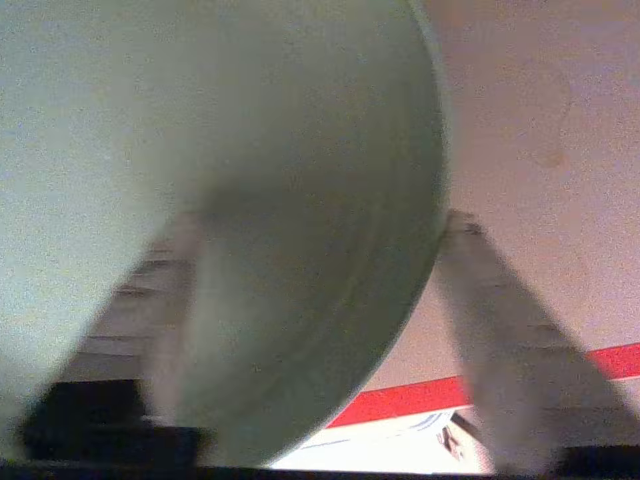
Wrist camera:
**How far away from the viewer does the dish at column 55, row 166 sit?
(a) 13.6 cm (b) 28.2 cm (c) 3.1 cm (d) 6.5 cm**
(a) 13.6 cm

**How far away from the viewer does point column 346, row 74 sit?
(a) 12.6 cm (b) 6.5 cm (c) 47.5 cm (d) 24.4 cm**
(a) 12.6 cm

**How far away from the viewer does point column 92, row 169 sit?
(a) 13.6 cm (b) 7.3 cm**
(a) 13.6 cm

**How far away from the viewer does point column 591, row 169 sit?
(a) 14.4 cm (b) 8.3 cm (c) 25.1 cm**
(a) 14.4 cm

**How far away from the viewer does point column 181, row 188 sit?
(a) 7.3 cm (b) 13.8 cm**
(b) 13.8 cm

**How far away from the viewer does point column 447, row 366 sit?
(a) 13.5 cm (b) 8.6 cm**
(a) 13.5 cm

